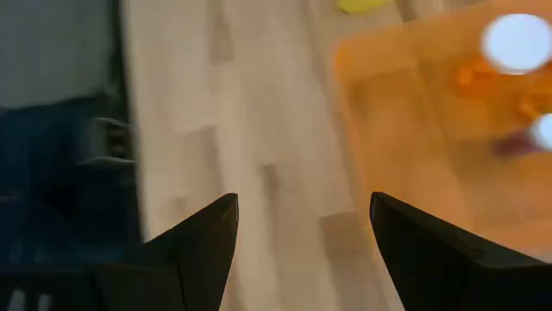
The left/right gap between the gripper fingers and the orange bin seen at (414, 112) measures 12 centimeters to the right.
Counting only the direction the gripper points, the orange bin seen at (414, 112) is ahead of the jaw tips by 17 centimeters.
